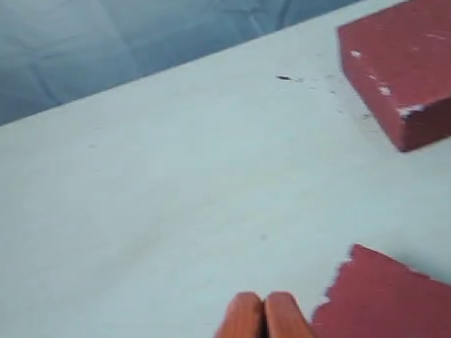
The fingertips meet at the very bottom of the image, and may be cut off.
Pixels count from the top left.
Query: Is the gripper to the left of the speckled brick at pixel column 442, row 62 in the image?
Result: Yes
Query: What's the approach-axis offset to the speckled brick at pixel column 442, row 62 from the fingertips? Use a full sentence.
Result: In the pointing direction, the distance still to close between the jaws and the speckled brick at pixel column 442, row 62 is 12.1 in.
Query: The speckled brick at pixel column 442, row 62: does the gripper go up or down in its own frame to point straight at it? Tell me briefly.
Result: Move the gripper up.
